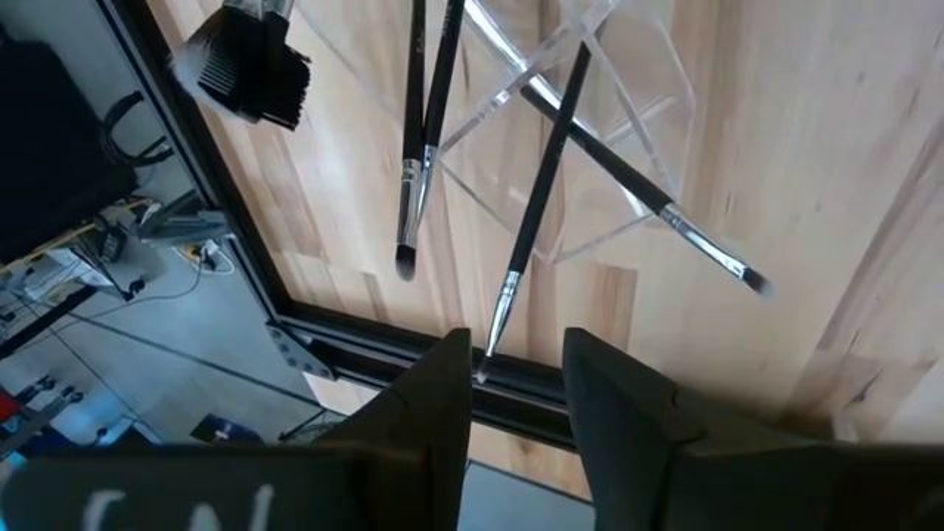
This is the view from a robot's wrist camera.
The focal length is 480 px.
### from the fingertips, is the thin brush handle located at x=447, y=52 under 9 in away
yes

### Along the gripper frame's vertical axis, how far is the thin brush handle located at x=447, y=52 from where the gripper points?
2.7 in up

